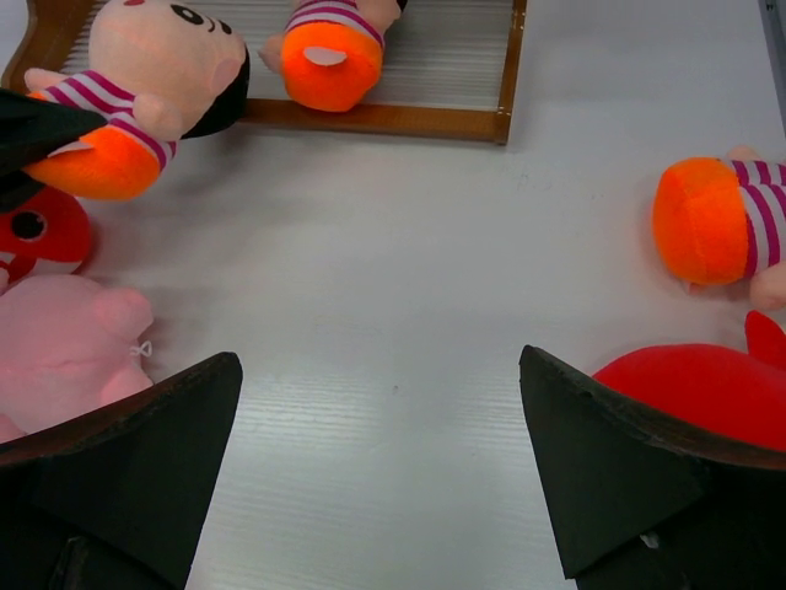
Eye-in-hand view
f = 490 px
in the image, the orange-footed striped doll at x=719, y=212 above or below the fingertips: Above.
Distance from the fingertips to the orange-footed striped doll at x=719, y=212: 26 centimeters.
